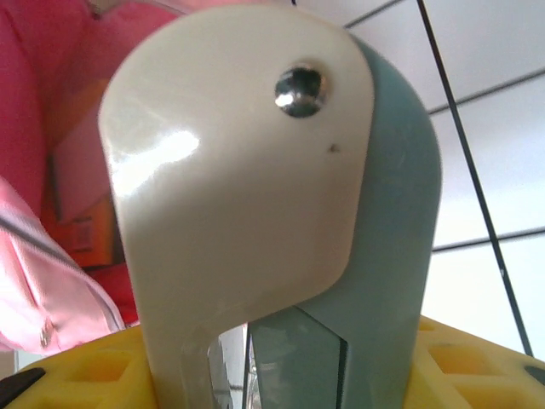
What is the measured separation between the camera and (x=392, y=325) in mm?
63

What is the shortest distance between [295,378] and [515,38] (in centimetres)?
26.9

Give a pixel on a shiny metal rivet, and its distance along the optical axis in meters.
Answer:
(299,89), 0.053 meters

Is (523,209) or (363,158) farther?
(523,209)

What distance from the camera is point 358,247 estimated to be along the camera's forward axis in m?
0.060

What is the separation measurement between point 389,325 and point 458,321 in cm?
20.9

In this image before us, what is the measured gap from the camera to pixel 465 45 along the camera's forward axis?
0.241 metres

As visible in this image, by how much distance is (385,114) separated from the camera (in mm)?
55

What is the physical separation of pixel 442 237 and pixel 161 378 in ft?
0.755

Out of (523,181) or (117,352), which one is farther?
(523,181)

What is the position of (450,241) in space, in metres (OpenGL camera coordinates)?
(0.128, -0.024, -0.239)

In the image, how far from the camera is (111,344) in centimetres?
7.2

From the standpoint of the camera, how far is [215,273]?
0.200ft

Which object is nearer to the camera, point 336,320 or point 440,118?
point 336,320

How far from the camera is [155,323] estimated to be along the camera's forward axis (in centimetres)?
6.2

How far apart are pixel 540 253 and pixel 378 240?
0.216 metres

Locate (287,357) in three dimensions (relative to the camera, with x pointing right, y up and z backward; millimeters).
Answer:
(3, -30, -68)

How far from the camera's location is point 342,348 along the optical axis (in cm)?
6.6
